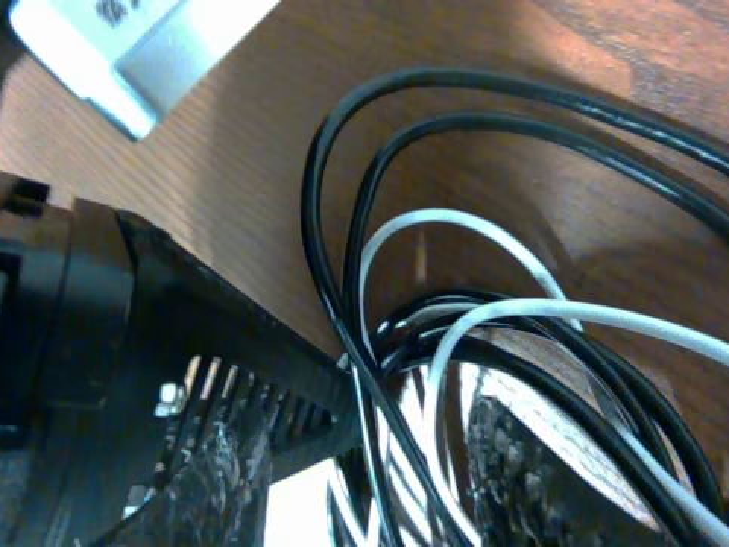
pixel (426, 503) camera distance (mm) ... 138
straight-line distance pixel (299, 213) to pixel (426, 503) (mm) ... 94
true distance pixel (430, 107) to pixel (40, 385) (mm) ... 112
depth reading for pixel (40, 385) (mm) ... 66
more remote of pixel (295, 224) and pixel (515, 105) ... pixel (295, 224)
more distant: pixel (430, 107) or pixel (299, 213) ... pixel (299, 213)
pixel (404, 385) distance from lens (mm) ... 143
